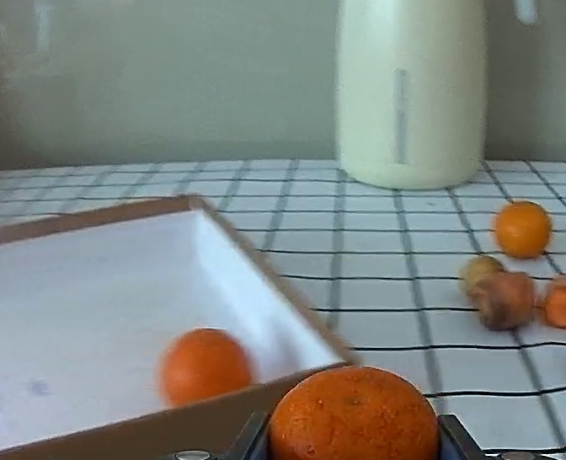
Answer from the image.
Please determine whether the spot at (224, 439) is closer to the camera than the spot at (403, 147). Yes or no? Yes
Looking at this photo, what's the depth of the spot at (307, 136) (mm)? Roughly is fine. Around 660 millimetres
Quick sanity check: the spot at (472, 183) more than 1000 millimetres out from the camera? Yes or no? No
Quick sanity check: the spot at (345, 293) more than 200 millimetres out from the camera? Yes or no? Yes
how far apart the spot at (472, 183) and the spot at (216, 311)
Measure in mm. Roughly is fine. Around 307 millimetres
